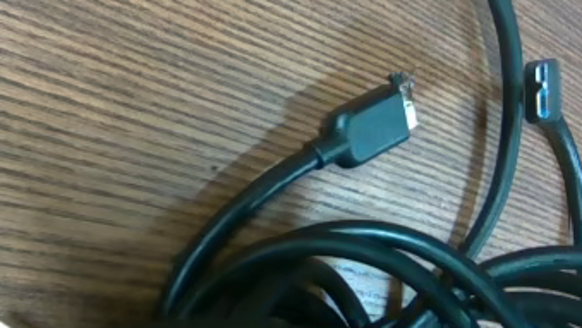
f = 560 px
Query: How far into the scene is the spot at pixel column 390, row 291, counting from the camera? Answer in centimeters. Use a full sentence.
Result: From where the picture was taken, the spot at pixel column 390, row 291 is about 16.6 centimeters away.
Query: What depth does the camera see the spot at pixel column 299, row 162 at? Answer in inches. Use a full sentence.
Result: The spot at pixel column 299, row 162 is at a depth of 5.4 inches.
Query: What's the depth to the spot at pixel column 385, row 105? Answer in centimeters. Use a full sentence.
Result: The camera sees the spot at pixel column 385, row 105 at a depth of 14.4 centimeters.
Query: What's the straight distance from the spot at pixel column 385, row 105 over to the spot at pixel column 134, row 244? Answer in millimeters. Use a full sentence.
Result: The vector from the spot at pixel column 385, row 105 to the spot at pixel column 134, row 244 has a length of 70 millimeters.
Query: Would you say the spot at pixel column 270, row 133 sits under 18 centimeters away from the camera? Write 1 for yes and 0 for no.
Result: 1
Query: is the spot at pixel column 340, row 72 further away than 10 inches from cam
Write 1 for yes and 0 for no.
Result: 0
